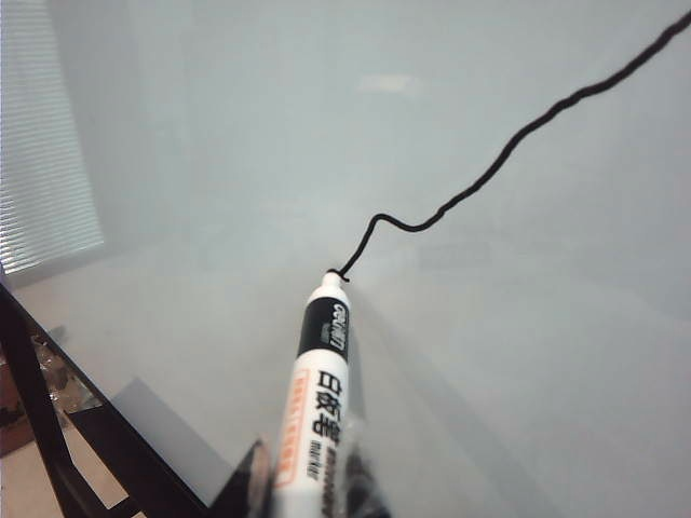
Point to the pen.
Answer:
(320, 407)

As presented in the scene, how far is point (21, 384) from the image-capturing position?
0.821 metres

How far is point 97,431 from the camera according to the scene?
485 millimetres

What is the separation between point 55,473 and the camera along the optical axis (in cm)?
91.4

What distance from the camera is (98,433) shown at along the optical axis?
484mm

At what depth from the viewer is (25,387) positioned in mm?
828

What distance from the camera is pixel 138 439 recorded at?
1.556 ft

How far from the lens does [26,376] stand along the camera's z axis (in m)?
0.820

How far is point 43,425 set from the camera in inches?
34.41
